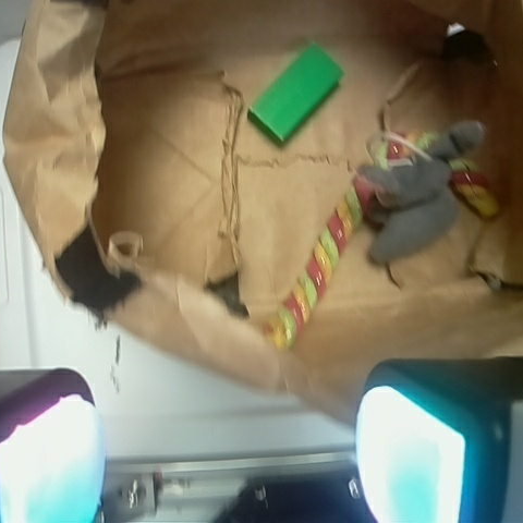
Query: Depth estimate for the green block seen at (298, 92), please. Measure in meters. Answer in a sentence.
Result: Relative to the camera, the green block seen at (298, 92) sits at a depth of 0.22 meters.
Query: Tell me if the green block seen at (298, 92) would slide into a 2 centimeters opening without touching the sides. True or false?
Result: false
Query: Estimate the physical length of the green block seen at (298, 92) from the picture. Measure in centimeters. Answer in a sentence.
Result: The span of the green block seen at (298, 92) along its longest direction is 6 centimeters.
